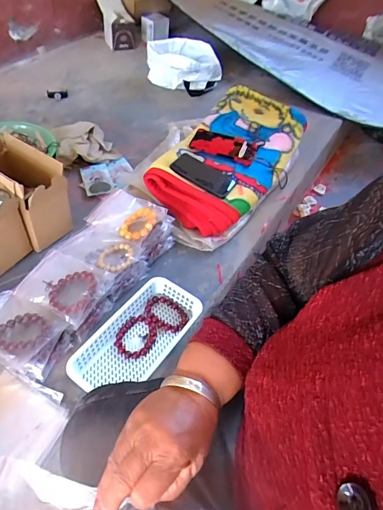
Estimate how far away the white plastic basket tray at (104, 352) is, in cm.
72.4
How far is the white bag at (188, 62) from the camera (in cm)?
140.5
